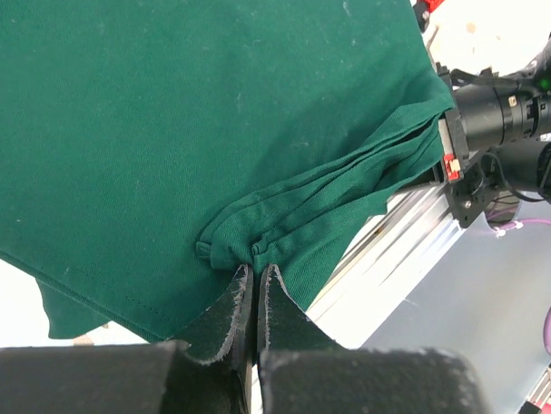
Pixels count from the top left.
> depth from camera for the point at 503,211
496 millimetres.
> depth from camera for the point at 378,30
248 millimetres.
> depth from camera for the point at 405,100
250 millimetres.
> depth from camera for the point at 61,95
173 millimetres.
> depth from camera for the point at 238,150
209 millimetres.
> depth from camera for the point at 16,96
166 millimetres.
